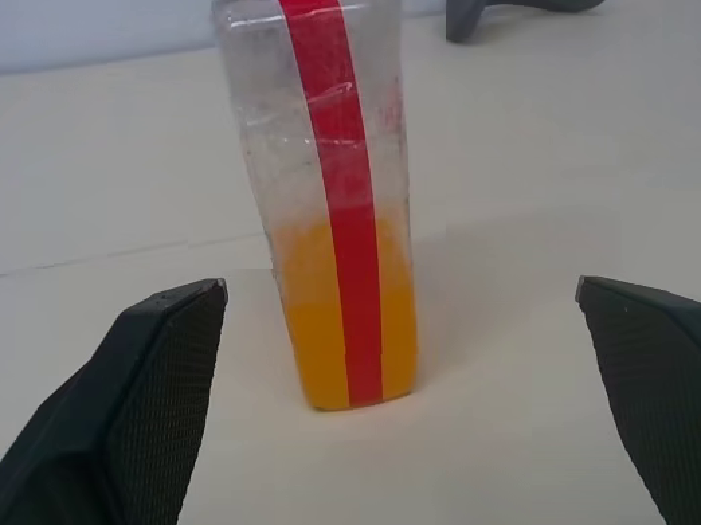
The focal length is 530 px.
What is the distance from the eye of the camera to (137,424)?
66mm

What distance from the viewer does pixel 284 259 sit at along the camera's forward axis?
0.516ft

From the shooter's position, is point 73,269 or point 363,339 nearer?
point 363,339

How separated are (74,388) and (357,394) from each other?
0.125 metres

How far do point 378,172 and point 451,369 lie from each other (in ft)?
0.278

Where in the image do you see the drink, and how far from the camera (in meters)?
(340, 329), 0.168 meters

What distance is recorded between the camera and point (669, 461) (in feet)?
0.249

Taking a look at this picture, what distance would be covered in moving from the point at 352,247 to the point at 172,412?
0.086m

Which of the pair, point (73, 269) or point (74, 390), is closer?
point (74, 390)

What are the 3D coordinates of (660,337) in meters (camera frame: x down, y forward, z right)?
(0.011, 0.077, 0.045)

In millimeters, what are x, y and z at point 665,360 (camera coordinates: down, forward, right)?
(14, 76, 46)

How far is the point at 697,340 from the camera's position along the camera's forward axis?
0.070 metres

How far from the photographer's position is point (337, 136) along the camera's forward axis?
13.7 cm

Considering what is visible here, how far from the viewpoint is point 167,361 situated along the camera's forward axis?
0.074 m

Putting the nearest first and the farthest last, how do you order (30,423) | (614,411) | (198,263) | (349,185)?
(30,423), (614,411), (349,185), (198,263)

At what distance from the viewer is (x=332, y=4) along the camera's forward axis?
12.1 centimetres

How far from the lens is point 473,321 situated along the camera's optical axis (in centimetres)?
21.1

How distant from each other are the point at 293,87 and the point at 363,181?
1.22 inches
